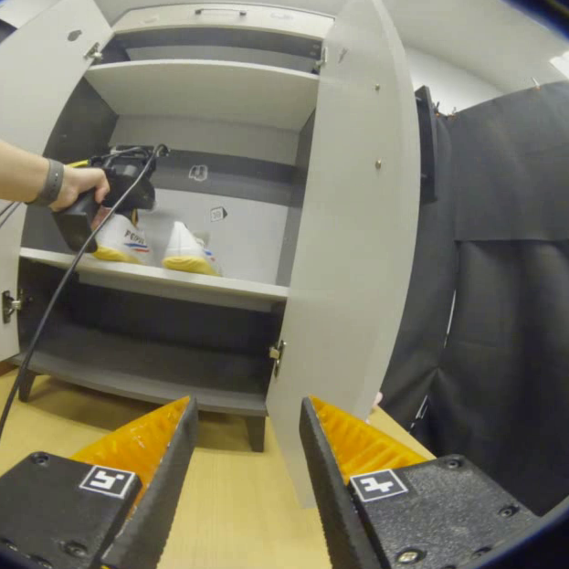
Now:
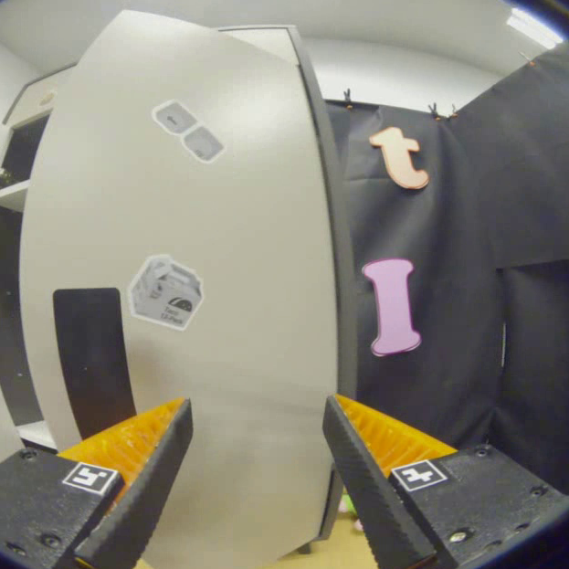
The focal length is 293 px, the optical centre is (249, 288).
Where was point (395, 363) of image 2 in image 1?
hidden
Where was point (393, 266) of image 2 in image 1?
hidden
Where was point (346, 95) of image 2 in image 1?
hidden
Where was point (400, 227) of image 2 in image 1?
hidden
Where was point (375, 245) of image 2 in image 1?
hidden
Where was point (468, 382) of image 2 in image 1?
[415, 332]
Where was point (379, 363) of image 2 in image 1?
hidden
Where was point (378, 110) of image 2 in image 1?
hidden
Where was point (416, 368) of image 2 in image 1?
hidden
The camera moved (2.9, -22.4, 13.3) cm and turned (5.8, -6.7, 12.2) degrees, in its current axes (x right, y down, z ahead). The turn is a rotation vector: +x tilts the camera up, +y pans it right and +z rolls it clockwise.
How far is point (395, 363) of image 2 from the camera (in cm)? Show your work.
In image 1: hidden, so can't triangulate
Depth ~ 75.2 cm
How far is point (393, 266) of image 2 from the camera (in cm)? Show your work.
In image 1: hidden, so can't triangulate
Depth ~ 74.3 cm
